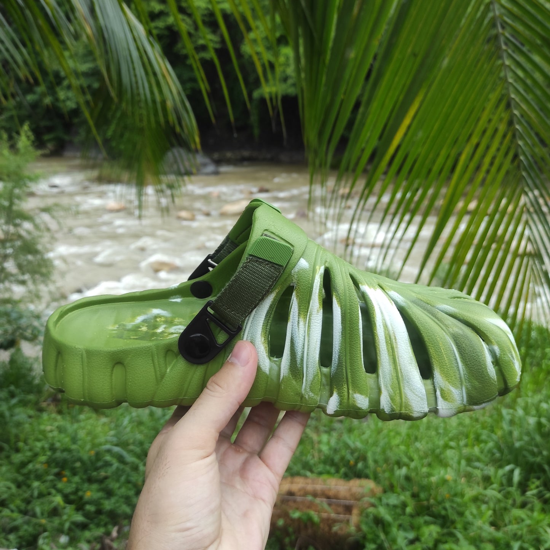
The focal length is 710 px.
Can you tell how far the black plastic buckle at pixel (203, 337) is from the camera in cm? Approximately 43.9 centimetres.
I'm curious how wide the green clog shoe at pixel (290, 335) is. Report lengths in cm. Just about 12.0 centimetres.
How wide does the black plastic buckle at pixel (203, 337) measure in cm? Around 2.6 centimetres across.
